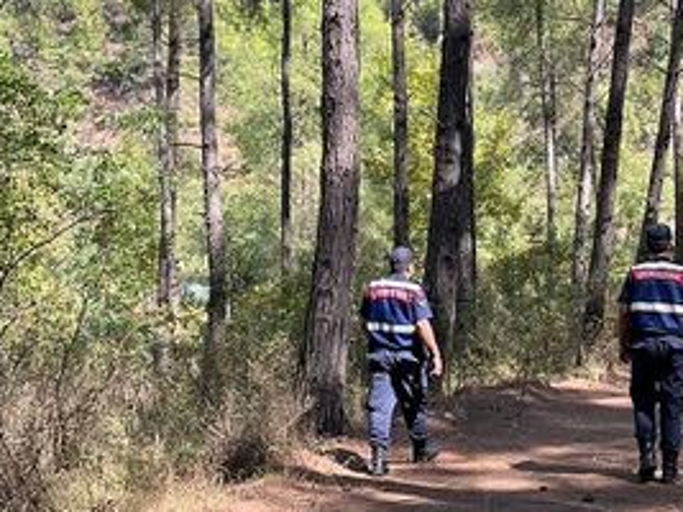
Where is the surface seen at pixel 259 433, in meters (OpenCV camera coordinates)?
(-0.60, 1.32, 8.54)

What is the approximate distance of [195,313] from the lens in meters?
14.4

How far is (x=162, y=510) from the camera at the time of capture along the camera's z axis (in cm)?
726

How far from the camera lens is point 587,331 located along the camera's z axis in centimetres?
1623

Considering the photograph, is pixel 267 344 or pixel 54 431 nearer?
pixel 54 431

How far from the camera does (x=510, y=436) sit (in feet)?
35.0

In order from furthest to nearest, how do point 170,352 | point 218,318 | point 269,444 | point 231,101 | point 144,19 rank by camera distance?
1. point 231,101
2. point 144,19
3. point 218,318
4. point 170,352
5. point 269,444

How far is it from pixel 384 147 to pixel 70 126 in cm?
2244

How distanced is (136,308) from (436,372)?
5539mm

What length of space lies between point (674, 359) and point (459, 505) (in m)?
1.84

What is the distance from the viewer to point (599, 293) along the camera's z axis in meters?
16.4

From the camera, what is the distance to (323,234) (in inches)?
380

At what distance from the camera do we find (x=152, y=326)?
12183 mm

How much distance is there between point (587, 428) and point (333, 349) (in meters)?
3.00

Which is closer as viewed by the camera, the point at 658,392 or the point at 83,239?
the point at 658,392

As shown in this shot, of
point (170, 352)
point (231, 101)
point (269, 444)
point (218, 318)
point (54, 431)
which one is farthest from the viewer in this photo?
point (231, 101)

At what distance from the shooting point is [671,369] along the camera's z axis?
7.92 meters

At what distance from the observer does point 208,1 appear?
1782 cm

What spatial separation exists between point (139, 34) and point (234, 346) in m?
19.4

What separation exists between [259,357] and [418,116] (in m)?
22.6

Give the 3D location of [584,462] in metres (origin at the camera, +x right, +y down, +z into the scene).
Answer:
(1.98, 1.67, 9.16)

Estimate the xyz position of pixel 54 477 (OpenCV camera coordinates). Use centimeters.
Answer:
(-172, 134, 706)

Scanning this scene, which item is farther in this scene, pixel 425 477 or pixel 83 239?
pixel 83 239
